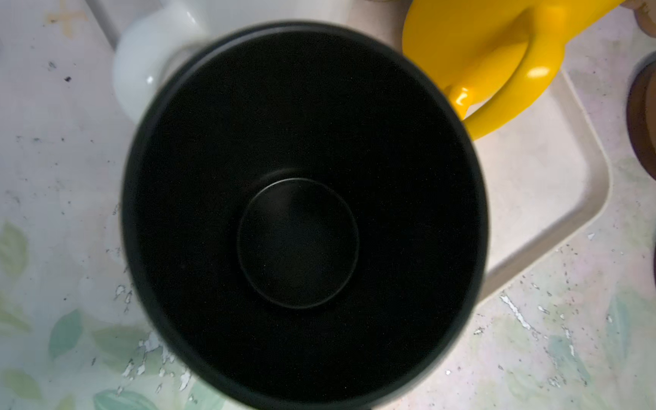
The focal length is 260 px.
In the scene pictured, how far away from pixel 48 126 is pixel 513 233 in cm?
30.9

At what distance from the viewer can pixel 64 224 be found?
0.144 m

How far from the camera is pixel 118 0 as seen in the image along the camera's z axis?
0.163 metres

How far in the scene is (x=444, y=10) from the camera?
0.467 feet

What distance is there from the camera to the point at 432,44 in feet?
0.514

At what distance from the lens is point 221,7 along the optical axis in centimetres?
7.6

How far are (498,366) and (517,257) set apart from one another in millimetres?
75

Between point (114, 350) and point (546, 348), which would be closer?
point (114, 350)

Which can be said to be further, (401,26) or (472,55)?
(401,26)

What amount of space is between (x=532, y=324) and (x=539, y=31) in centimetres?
18.1

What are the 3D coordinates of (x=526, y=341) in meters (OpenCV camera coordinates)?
(0.147, 0.095, 0.187)

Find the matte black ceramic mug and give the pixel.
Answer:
(298,237)

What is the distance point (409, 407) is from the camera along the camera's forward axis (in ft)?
0.541

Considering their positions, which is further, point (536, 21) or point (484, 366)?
point (484, 366)

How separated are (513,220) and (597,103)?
121mm

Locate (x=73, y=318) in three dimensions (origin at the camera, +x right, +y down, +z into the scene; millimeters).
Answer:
(-148, 62, 139)

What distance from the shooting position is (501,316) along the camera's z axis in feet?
0.608

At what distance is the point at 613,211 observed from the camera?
0.213 metres
